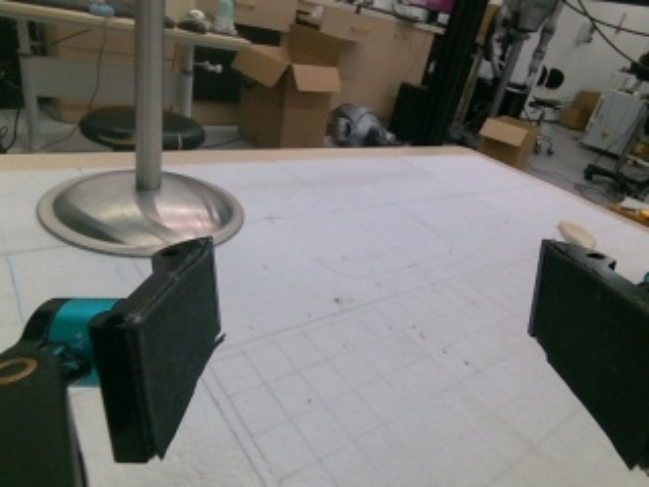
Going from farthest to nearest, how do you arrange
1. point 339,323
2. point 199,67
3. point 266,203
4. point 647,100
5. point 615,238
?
point 647,100
point 199,67
point 615,238
point 266,203
point 339,323

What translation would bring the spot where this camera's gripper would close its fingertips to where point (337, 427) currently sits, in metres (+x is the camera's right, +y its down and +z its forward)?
(-0.005, 0.080, 0.096)

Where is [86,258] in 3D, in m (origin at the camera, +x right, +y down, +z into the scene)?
(-0.154, 0.010, 0.286)

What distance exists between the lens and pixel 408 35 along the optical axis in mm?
3150

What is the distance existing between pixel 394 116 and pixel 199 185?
308.7 centimetres

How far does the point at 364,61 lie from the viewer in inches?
117.31

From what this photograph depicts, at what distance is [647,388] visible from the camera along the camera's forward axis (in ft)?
0.213

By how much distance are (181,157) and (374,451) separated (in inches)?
14.67

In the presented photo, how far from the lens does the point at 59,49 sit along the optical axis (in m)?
1.876

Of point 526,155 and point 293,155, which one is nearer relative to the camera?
point 293,155

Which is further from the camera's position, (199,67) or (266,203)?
(199,67)

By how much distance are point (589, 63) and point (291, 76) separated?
399.2 cm

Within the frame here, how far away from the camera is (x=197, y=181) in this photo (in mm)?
412

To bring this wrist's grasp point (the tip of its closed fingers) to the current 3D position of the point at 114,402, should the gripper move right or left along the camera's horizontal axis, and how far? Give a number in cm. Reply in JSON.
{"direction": "left", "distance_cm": 4.3}

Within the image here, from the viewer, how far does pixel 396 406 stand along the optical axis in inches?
8.90

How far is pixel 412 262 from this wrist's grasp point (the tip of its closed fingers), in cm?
25.9

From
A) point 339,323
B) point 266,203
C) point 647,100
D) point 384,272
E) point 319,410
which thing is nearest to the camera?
point 319,410

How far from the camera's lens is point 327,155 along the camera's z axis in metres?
0.575

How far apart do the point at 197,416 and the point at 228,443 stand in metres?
0.020

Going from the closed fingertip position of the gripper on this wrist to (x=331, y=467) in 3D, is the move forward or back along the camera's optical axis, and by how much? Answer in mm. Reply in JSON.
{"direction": "forward", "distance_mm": 76}

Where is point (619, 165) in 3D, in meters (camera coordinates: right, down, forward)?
(2.350, -0.622, 3.431)

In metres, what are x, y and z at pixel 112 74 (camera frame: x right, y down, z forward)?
(-0.879, -0.704, 1.833)

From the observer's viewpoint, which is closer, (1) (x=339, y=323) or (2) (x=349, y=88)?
(1) (x=339, y=323)

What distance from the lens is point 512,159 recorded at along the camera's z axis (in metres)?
2.838

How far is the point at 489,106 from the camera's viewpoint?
3.482m

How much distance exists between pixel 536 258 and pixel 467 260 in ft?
0.277

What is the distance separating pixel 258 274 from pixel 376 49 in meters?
3.040
